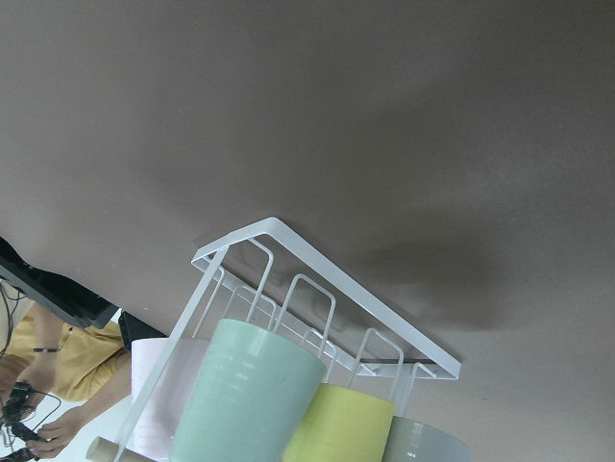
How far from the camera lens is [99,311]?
0.722 meters

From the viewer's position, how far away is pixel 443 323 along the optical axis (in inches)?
13.73

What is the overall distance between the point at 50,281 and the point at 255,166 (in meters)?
0.557

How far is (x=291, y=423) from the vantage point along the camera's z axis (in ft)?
0.836

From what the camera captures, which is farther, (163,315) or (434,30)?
(163,315)

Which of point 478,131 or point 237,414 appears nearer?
point 478,131

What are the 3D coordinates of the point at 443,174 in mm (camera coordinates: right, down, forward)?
(67, -29, 221)

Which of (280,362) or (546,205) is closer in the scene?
(546,205)

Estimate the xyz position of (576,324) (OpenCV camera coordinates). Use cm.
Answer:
(17.0, 5.8, 28.3)

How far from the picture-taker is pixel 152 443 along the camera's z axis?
31.6 centimetres

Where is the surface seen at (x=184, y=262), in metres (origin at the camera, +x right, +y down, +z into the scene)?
(-0.123, 0.028, 0.444)

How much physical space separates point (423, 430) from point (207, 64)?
0.273 meters

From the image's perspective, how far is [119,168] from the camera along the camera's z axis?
33.7 cm

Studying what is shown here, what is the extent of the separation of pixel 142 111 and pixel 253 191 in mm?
82

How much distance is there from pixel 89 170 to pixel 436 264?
275 mm

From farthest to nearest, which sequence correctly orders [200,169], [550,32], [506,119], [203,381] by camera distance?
[200,169] > [203,381] > [506,119] > [550,32]

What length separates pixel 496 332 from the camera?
12.98 inches

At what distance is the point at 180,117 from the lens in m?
0.261

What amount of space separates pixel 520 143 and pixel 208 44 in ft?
0.482

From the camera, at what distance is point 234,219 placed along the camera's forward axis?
0.336 metres

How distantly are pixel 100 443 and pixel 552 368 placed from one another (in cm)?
32.5

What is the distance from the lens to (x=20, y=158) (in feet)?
1.269

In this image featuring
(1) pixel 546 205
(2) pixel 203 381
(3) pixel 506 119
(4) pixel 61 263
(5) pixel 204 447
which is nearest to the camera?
(3) pixel 506 119
